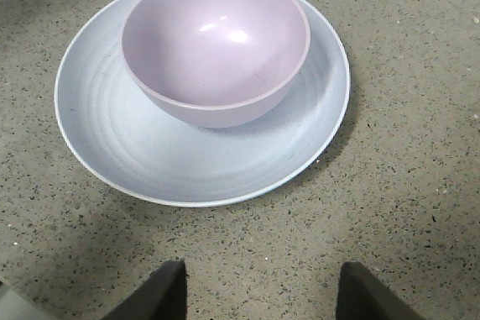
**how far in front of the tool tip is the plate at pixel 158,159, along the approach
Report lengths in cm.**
19.0 centimeters

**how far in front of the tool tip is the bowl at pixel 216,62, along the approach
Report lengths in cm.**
25.4 centimeters

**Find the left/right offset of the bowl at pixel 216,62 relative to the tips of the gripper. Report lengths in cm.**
Left: 3.7 centimeters

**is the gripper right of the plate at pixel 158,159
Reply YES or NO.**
YES

